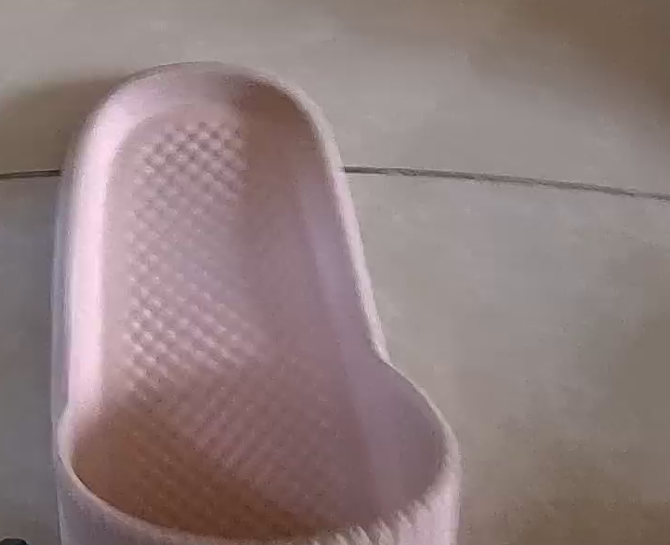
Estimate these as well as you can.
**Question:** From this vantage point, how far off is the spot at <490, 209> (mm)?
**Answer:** ~240 millimetres

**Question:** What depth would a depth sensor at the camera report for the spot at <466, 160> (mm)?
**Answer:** ~253 millimetres

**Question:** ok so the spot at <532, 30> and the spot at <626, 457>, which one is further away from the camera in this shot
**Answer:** The spot at <532, 30>

